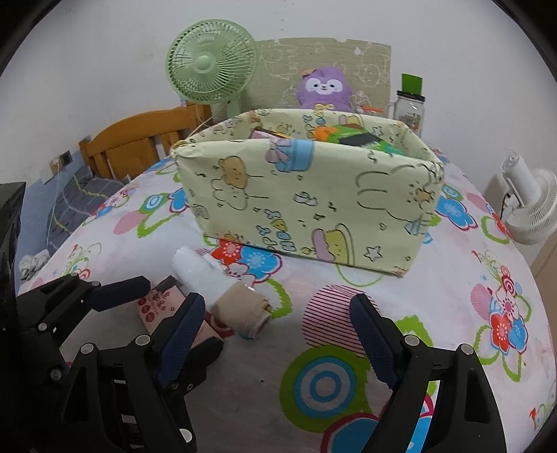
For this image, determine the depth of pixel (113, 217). Roughly 268 mm from the viewpoint.
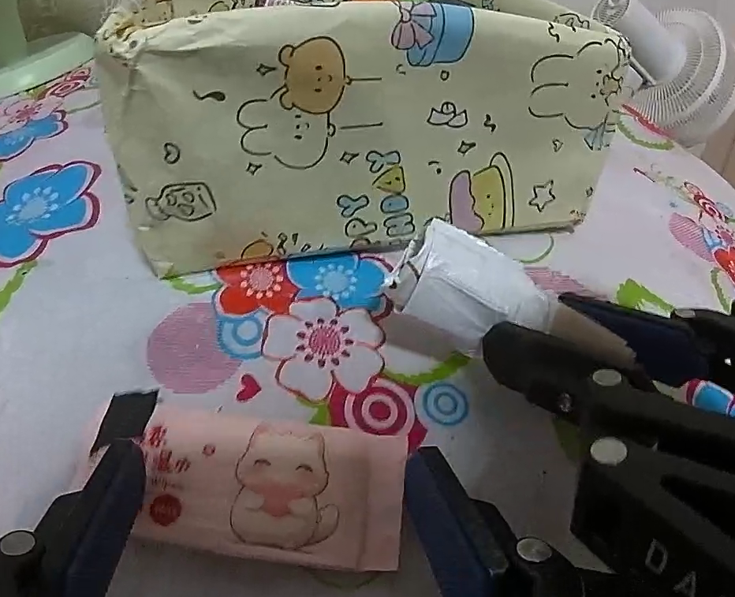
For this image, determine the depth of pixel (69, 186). Roughly 220 mm from the viewpoint.
